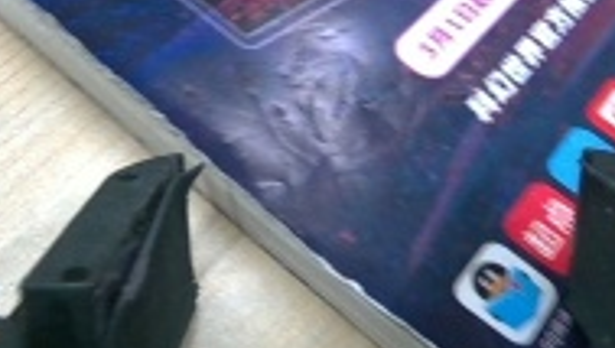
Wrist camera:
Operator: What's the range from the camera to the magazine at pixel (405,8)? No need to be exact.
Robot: About 5 inches
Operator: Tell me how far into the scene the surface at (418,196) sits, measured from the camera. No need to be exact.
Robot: About 4 inches
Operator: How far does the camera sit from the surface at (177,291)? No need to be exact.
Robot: About 3 inches
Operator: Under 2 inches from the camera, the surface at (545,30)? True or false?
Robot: False
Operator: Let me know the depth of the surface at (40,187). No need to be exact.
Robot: About 5 inches
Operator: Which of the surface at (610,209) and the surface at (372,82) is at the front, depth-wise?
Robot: The surface at (610,209)
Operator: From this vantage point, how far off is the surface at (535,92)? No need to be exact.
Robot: About 4 inches
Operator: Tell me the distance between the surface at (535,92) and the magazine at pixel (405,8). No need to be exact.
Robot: About 1 inch
